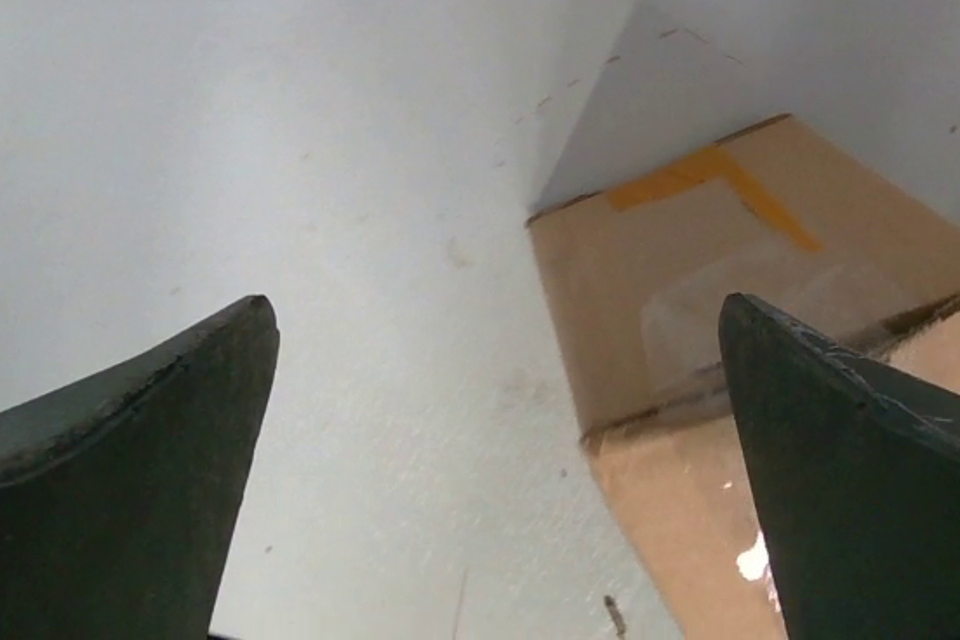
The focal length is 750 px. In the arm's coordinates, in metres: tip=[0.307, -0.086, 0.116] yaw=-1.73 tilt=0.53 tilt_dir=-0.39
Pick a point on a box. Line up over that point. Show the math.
Box: pixel (762, 218)
Where the gripper would land: (457, 158)
Offset right in the image ≈ 0.080 m
Offset up in the image ≈ -0.002 m
Image right, in the arm's axes = (cos(yaw), sin(yaw)) = (cos(-1.73), sin(-1.73)) = (-0.159, -0.987)
Image up, in the arm's axes = (-sin(yaw), cos(yaw)) = (0.987, -0.159)
Move = offset right · image right + offset up · image up = 0.080 · (-0.159, -0.987) + (-0.002) · (0.987, -0.159) = (-0.015, -0.079) m
Target = tip + move = (0.307, -0.086) + (-0.015, -0.079) = (0.292, -0.165) m
Distance to move = √((-0.015)² + (-0.079)²) = 0.080 m
Already lined up (within 0.02 m)? 0.080 ≥ 0.02, so no
